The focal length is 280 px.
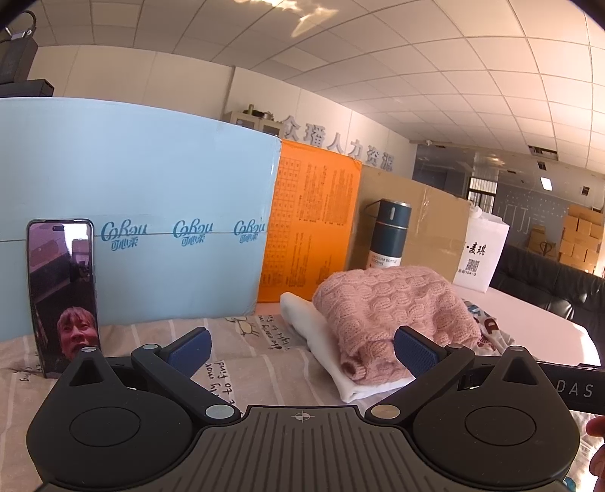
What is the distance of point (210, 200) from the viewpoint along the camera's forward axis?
0.33 meters

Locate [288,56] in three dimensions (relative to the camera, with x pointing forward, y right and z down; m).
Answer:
(2.934, -0.195, -2.620)

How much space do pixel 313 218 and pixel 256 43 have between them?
10.994ft

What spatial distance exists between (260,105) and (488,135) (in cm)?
386.2

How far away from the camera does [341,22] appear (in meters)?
1.98

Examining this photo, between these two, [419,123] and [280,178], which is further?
[419,123]

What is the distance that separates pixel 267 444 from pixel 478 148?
6.30m

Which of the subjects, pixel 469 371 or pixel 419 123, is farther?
pixel 419 123

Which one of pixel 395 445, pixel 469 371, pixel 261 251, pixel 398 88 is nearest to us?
pixel 395 445

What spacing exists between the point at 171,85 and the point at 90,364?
13.743 feet

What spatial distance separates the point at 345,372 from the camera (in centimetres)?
27.1

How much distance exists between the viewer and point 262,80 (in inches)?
143.92

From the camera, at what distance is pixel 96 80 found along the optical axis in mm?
2339

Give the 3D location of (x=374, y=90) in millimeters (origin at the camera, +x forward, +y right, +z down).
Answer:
(3577, 1059, -2535)

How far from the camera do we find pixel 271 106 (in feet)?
12.74

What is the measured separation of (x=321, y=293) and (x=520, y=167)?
20.966 ft

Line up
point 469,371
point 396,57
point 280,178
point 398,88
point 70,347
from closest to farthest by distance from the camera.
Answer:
point 469,371, point 70,347, point 280,178, point 396,57, point 398,88

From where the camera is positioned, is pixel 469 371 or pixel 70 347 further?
pixel 70 347

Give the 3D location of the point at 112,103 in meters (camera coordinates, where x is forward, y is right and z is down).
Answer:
(0.206, -0.194, -0.160)

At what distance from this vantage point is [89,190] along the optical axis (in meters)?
0.22

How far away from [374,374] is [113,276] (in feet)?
0.97

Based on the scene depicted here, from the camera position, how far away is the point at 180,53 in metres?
2.86
